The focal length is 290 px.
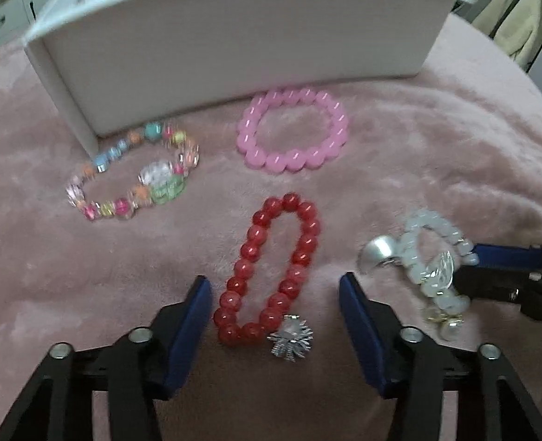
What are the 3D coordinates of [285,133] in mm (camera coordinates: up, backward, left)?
(53, -169, -9)

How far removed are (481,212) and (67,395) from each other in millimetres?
222

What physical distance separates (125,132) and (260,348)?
0.156 m

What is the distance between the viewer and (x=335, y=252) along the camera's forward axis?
138mm

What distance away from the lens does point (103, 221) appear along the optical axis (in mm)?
133

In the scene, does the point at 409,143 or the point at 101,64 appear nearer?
the point at 101,64

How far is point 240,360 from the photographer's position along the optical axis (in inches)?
4.30

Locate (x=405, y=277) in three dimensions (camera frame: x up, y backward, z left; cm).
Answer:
(-3.0, -13.3, -6.9)

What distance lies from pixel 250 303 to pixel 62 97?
0.149m

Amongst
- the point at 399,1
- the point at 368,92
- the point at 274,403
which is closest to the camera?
the point at 274,403

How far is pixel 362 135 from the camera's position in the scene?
6.71 inches

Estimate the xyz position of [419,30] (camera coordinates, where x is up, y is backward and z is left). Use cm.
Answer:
(14.3, -15.9, -11.3)

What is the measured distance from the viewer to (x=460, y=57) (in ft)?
0.788

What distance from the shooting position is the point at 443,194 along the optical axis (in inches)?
6.15

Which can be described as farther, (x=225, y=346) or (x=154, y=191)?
(x=154, y=191)

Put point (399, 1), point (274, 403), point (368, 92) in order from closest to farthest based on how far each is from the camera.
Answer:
1. point (274, 403)
2. point (399, 1)
3. point (368, 92)

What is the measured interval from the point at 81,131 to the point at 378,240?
0.185 meters

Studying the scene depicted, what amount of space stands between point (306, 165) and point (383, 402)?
130 millimetres

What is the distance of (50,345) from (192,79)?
0.548 feet

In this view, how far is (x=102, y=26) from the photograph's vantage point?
3.73 inches

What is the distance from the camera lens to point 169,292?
121mm

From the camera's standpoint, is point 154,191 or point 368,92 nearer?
point 154,191

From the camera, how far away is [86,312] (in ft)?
0.359
